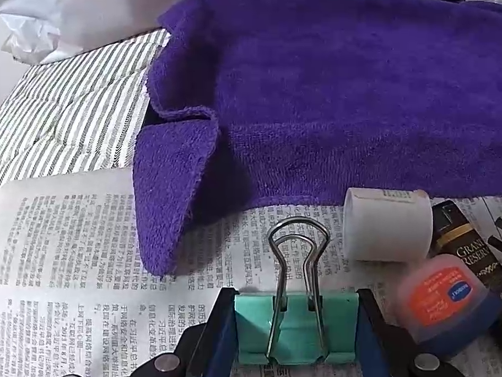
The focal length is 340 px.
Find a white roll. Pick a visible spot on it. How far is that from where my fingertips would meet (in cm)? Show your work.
Where the fingertips would meet: pixel (294, 300), depth ≈ 13.1 cm
White roll: pixel (388, 226), depth ≈ 12.0 cm
Ahead = object depth - fingertip depth = 12.0 - 13.1 = -1.1 cm
Right of the fingertips ≈ 3.4 cm
Down from the fingertips ≈ -3.0 cm
Straight-line distance = sqrt(ahead^2 + right^2 + down^2) = sqrt((-1.1)^2 + 3.4^2 + (-3.0)^2) = 4.7 cm
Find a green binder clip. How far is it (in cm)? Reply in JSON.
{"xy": [287, 328], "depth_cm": 10.6}
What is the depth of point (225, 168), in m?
0.13
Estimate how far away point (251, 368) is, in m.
0.11
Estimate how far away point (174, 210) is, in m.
0.12
